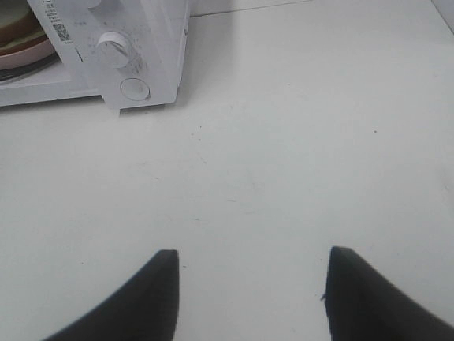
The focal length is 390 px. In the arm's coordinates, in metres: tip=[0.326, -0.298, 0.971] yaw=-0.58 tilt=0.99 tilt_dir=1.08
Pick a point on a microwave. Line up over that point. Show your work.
Microwave: at (150, 39)
Going straight down, the gripper lands: below the picture
Offset right in the picture ≈ -0.130 m
Offset up in the picture ≈ 0.345 m
Picture right, in the arm's axes = (cos(yaw), sin(yaw)) = (cos(-0.58), sin(-0.58)) = (0.836, -0.548)
Picture up, in the arm's axes = (-sin(yaw), cos(yaw)) = (0.548, 0.836)
Move = offset right * picture right + offset up * picture up = -0.130 * (0.836, -0.548) + 0.345 * (0.548, 0.836) = (0.080, 0.360) m
New position = tip + move = (0.326, -0.298) + (0.080, 0.360) = (0.406, 0.062) m
Distance to move = sqrt(0.080^2 + 0.360^2) = 0.369 m
Already lined up (within 0.02 m)? 0.369 >= 0.02, so no
